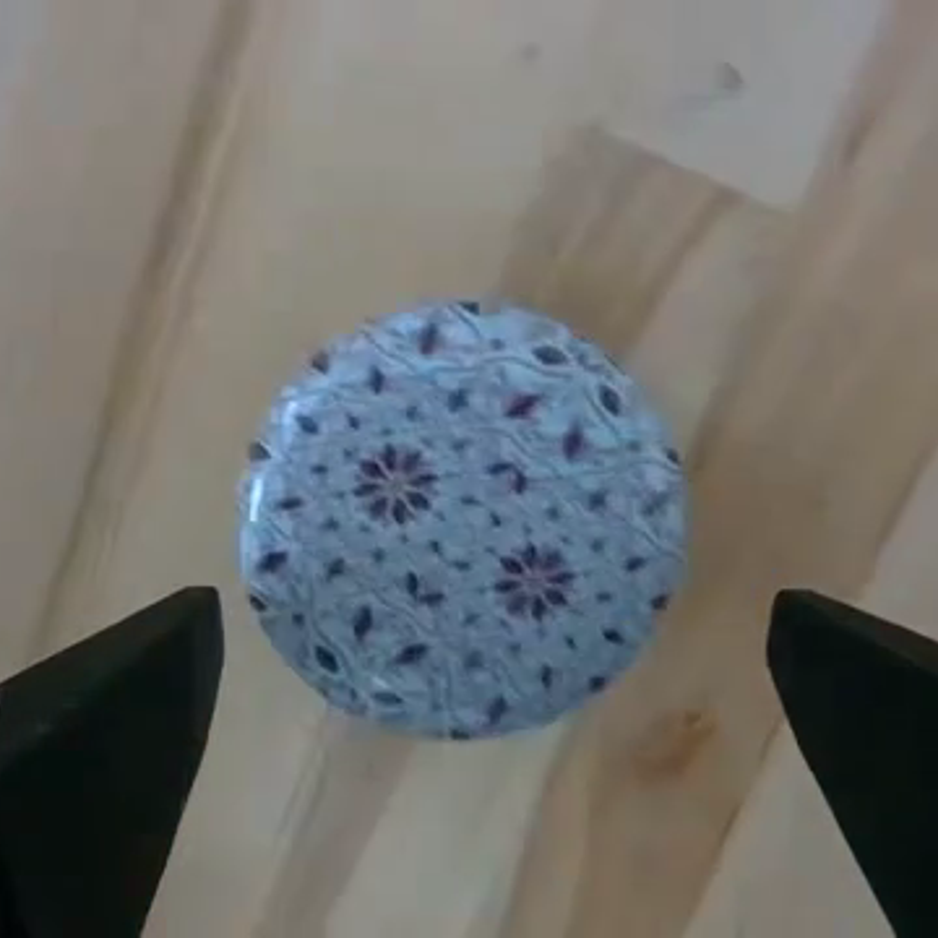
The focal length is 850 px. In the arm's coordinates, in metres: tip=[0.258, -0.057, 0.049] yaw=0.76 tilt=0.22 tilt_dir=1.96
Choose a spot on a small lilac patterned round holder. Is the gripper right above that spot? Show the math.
Small lilac patterned round holder: pixel (465, 509)
Where the gripper would land: (497, 615)
Error right in the image ≈ -0.004 m
Error up in the image ≈ 0.015 m
Image right, in the arm's axes = (cos(yaw), sin(yaw)) = (cos(0.76), sin(0.76)) = (0.725, 0.689)
Image up, in the arm's axes = (-sin(yaw), cos(yaw)) = (-0.689, 0.725)
Move = error right × image right + error up × image up = -0.004 × (0.725, 0.689) + 0.015 × (-0.689, 0.725) = (-0.013, 0.008) m
Goal = tip + move = (0.258, -0.057) + (-0.013, 0.008) = (0.245, -0.049) m
Distance to move = √((-0.013)² + 0.008²) = 0.015 m
Lined up (within 0.02 m)? 0.015 < 0.02, so yes
